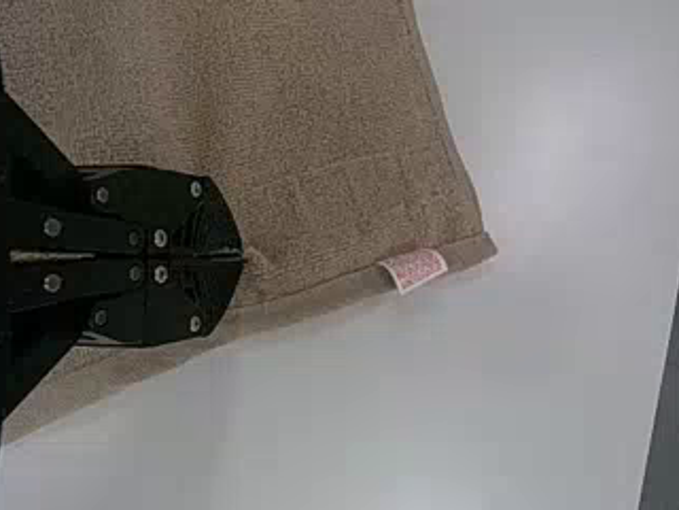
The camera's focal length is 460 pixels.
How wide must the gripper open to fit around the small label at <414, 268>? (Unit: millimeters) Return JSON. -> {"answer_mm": 18}
